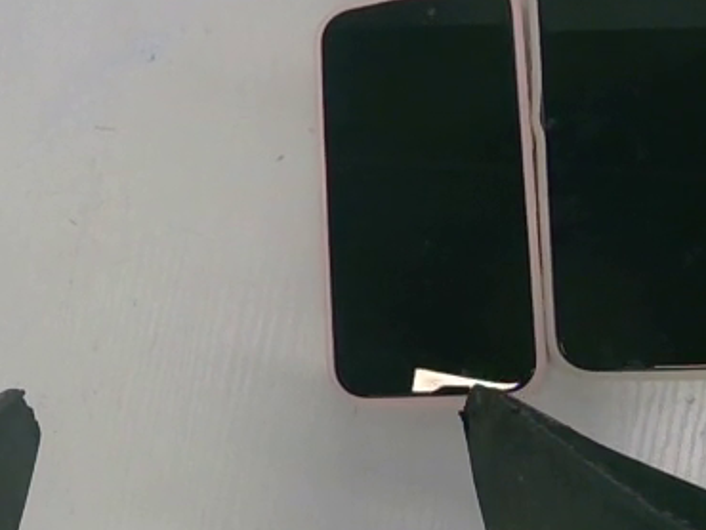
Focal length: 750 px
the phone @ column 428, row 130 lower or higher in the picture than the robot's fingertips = higher
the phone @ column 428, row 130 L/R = right
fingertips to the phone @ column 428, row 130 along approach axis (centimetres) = 14.3
